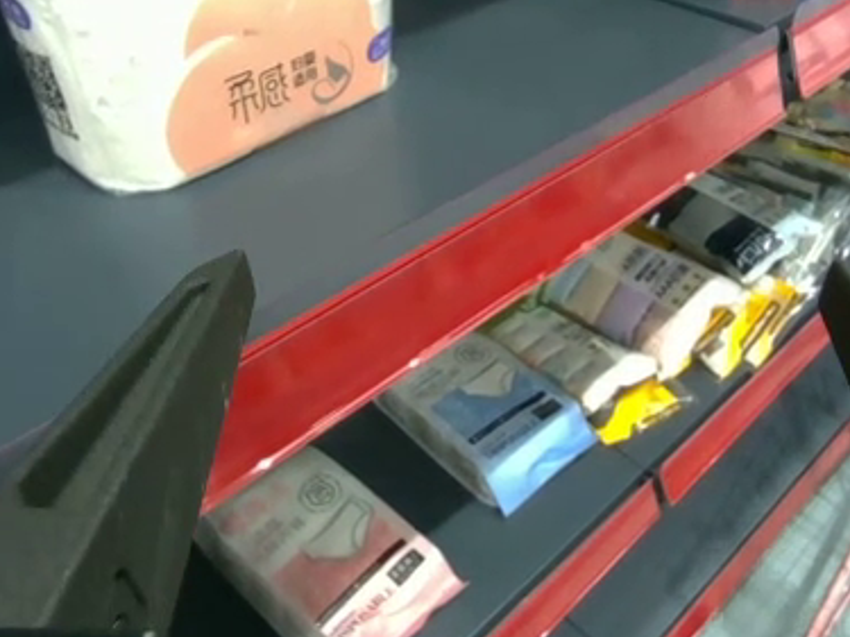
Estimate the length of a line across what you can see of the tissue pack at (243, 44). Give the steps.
True span ≈ 15.0 cm
Opposite edges: (17, 44), (388, 44)
Span in the image = 388 − 17 = 371 px
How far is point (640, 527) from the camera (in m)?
0.713
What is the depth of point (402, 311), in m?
0.285
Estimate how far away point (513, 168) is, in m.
0.317
